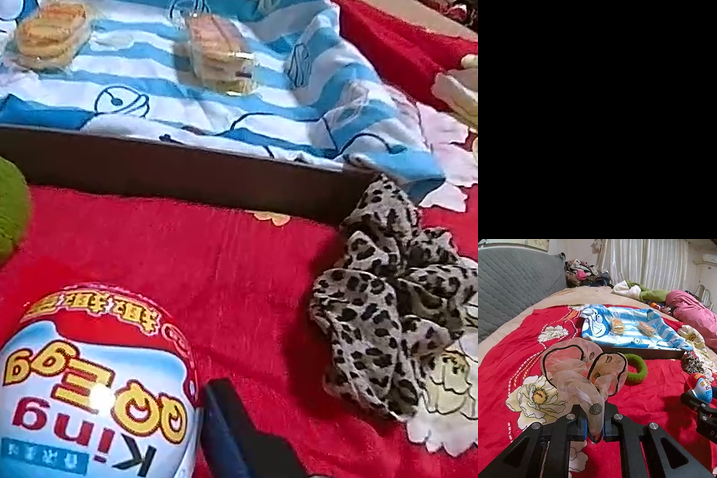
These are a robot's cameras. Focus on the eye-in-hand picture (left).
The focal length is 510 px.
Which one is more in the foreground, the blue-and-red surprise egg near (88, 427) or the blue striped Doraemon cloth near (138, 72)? That's the blue-and-red surprise egg.
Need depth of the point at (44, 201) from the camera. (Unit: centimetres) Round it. 22 centimetres or so.
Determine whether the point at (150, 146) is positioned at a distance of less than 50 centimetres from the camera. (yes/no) yes
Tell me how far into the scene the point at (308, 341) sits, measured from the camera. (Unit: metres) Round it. Roughly 0.20 metres from the viewpoint.
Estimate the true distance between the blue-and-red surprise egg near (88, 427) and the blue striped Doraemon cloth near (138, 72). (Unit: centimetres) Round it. I'd say 28 centimetres.
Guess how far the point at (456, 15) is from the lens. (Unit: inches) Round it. Depth: 26 inches.
